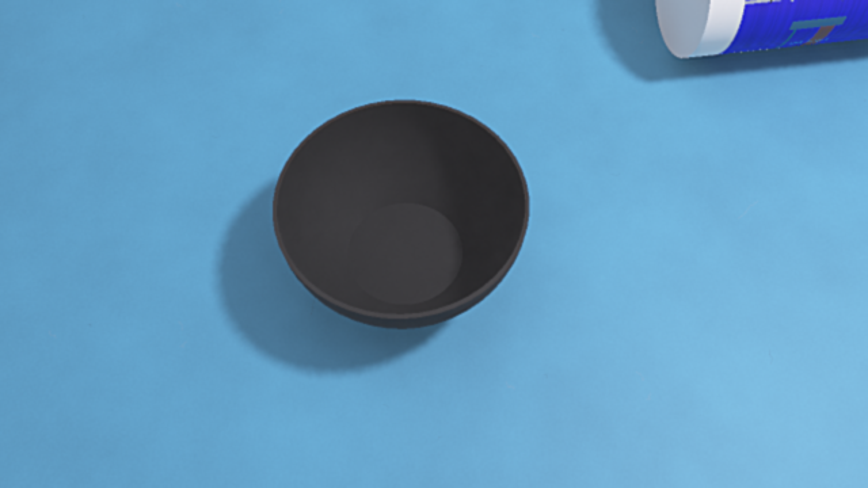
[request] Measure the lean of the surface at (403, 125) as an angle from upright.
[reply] 16°.
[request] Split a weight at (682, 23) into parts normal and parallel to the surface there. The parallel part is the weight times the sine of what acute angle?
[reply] 90°.
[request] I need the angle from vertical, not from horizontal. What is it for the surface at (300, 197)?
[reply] 22°.
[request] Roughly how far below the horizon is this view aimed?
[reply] 61°.
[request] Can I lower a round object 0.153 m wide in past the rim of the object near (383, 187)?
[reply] No.
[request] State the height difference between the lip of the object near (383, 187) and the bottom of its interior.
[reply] 0.040 m.
